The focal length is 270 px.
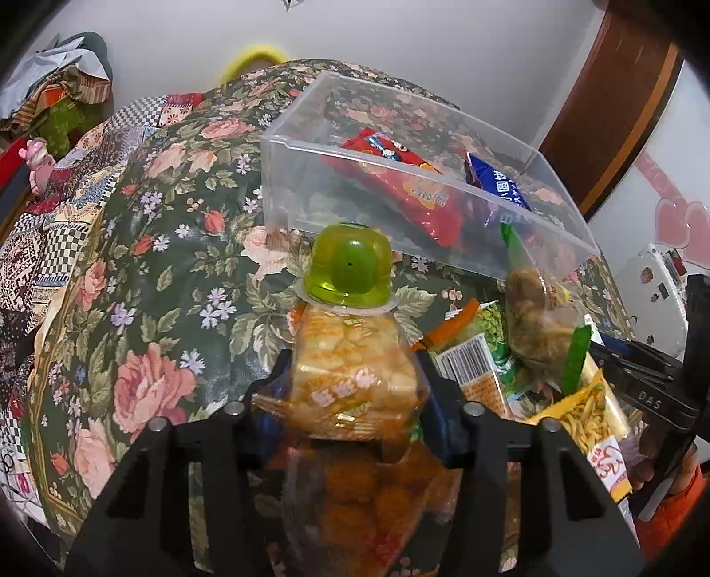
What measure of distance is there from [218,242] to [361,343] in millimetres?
132

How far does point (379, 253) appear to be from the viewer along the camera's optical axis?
0.123 metres

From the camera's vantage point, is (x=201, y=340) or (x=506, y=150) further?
(x=506, y=150)

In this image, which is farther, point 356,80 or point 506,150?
point 506,150

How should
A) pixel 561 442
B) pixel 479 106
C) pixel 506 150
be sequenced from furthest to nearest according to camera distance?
pixel 479 106 → pixel 506 150 → pixel 561 442

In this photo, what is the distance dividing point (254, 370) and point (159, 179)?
0.684ft

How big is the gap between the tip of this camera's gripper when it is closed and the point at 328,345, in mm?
38

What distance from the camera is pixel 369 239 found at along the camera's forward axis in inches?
4.81

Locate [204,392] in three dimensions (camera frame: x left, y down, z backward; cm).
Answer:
(7.5, 5.2, -11.4)

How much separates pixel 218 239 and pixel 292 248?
54mm

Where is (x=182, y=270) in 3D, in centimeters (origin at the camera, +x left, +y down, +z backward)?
(11.3, -1.1, -15.2)

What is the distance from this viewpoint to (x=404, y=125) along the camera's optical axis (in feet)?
0.791

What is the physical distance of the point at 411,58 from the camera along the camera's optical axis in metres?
1.115

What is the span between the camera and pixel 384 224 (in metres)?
0.171

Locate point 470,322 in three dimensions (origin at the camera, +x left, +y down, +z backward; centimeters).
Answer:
(-5.8, 1.8, -12.9)

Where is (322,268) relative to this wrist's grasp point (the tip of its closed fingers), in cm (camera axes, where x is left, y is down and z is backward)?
(1.5, -4.3, 0.4)

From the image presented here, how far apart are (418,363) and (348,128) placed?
0.245 meters

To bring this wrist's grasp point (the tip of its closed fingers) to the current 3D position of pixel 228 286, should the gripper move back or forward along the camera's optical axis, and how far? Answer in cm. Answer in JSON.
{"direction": "forward", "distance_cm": 2.3}

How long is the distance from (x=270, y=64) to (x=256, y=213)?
139.8 cm

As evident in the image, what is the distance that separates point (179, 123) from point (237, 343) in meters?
0.323

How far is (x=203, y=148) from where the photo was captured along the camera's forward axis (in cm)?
21.2

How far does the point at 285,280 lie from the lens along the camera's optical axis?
16.6 centimetres

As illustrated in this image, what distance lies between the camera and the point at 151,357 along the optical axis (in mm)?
115

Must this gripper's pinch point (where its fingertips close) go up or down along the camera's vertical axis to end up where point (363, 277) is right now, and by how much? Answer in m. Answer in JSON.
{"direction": "up", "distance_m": 0.039}

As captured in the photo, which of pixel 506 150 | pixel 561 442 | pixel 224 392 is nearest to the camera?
pixel 561 442

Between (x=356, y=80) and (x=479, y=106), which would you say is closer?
(x=356, y=80)

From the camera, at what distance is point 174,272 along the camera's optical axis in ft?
0.491
